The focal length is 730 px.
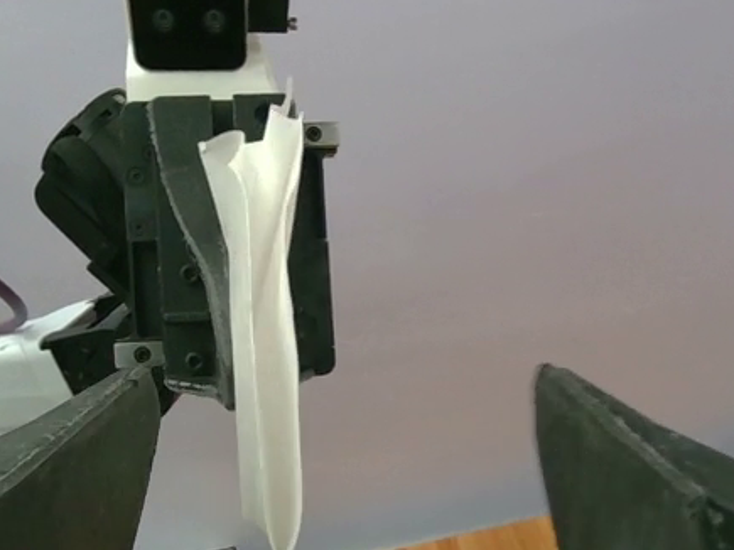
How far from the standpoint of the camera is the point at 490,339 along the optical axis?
820 mm

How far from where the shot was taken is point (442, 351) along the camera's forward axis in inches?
32.25

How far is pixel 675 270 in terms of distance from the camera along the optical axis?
0.817 metres

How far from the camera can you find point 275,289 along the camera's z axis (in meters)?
0.190

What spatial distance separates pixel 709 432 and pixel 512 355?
28.6 cm

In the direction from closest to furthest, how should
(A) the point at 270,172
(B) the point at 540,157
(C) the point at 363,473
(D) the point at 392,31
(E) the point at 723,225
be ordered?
(A) the point at 270,172, (D) the point at 392,31, (B) the point at 540,157, (E) the point at 723,225, (C) the point at 363,473

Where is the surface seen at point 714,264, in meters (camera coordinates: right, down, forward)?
(0.389, -0.012, 0.819)

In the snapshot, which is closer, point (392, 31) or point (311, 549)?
point (392, 31)

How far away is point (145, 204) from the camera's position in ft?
0.834

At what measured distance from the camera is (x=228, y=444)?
0.833 metres

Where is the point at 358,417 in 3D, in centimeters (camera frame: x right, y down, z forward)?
(-1.0, 16.6, 83.7)

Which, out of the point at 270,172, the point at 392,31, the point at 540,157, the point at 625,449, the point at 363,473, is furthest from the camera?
the point at 363,473

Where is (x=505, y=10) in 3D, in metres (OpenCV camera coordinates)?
(0.132, -0.251, 0.700)

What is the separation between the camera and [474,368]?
32.70 inches

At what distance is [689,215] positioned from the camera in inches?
31.29

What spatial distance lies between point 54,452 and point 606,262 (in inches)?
30.40

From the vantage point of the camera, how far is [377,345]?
807 millimetres

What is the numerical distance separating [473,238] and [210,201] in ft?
1.872

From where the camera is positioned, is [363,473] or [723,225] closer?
[723,225]

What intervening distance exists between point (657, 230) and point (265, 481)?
72.0cm

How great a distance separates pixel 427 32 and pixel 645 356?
44.8 centimetres

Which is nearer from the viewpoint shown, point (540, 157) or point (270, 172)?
point (270, 172)

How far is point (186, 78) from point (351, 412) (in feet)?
1.973
